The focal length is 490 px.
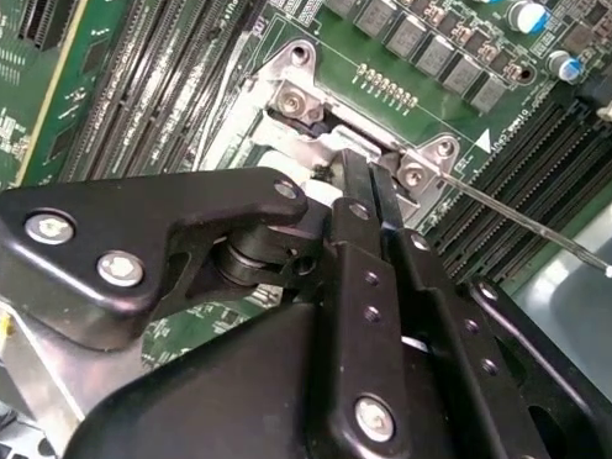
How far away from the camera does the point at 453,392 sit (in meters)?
0.080

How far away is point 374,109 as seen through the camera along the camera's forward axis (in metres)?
0.153

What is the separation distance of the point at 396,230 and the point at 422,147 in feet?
0.136

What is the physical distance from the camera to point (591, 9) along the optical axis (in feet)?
0.444

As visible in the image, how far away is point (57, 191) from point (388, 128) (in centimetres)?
10.6

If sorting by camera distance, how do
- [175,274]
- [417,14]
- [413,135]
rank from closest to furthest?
1. [175,274]
2. [417,14]
3. [413,135]

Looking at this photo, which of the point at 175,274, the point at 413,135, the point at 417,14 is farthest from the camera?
the point at 413,135

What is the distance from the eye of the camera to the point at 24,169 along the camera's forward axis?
132 millimetres

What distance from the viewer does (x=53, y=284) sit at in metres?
0.065

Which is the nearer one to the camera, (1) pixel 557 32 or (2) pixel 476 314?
(2) pixel 476 314

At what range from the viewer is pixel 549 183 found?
0.163 meters

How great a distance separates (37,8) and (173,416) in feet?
0.407

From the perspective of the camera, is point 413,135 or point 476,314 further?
point 413,135

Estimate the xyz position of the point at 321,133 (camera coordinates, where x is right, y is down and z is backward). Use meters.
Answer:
(0.005, -0.030, -0.153)

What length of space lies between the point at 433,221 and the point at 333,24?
2.97 inches

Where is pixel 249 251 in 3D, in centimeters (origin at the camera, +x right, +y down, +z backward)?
(-1.2, 0.5, -10.7)

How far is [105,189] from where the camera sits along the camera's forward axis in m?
0.082

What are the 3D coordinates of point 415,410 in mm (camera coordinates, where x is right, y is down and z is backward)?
(17, 28, -77)

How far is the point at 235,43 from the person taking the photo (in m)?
0.143

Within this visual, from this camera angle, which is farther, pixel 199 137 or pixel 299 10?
pixel 199 137

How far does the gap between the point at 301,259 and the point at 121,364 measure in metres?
0.052

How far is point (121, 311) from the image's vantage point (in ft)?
0.216
